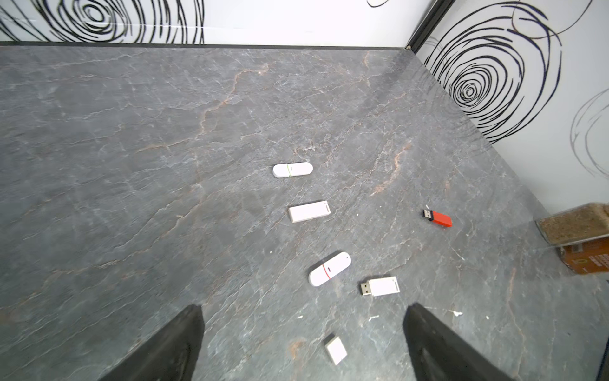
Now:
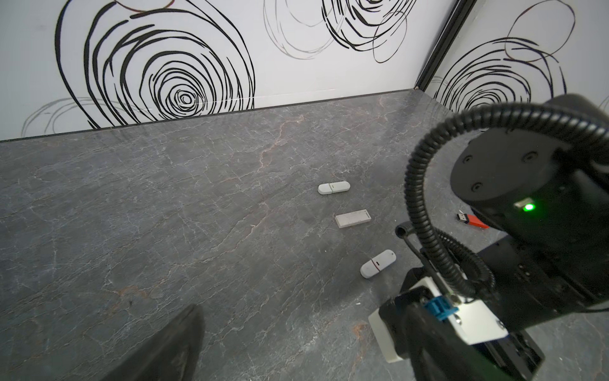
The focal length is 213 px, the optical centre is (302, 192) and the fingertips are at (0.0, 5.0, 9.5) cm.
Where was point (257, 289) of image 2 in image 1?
[175, 303]
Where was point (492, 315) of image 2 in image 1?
out of view
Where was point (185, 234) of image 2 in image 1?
[75, 226]
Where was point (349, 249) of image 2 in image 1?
[300, 250]
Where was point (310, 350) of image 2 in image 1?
[234, 378]
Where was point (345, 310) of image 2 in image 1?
[284, 325]
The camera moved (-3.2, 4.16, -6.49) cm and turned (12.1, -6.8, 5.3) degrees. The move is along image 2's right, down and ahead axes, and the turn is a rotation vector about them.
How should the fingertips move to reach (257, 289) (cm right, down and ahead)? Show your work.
Same point in image 1: (175, 303)
Lens distortion: small
Without the rotation = (175, 303) rotated by (-12.1, 6.8, -5.3) degrees = (205, 370)
Disparity in y = 370 - 289 = 81 px
Pixels from centre = 370 - 192 = 178 px
Depth = (focal length × move down - pixels from centre × move ahead) / disparity = (213 × 4.16 - 178 × (-6.49)) / 81 = (886.08 - (-1155.22)) / 81 = 2041.3 / 81 = 25.2 cm
Right of the camera ≈ -5.4 cm
Down from the camera ≈ 10.8 cm
From the fingertips = (right, down, depth) - fingertips = (-5.4, 10.8, 25.2) - (0.0, 5.0, 9.5) = (-5.4, 5.8, 15.7) cm
Between the fingers? no
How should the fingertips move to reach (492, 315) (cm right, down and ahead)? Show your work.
Same point in image 1: out of view, so can't triangulate
Depth ≈ 15.2 cm
Right of the camera ≈ 13.6 cm
Down from the camera ≈ 8.2 cm
From the fingertips = (right, down, depth) - fingertips = (13.6, 8.2, 15.2) - (0.0, 5.0, 9.5) = (13.6, 3.2, 5.7) cm
Between the fingers? no
